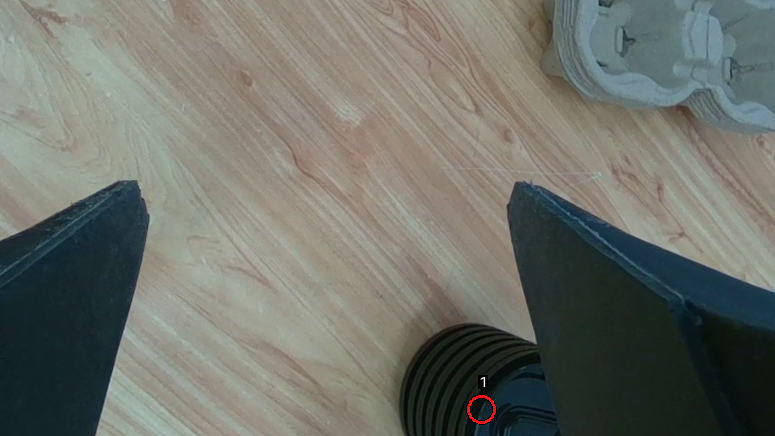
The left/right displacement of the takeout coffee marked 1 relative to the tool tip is 7.3 cm to the right.
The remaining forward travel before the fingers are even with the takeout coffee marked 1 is 0.8 cm.
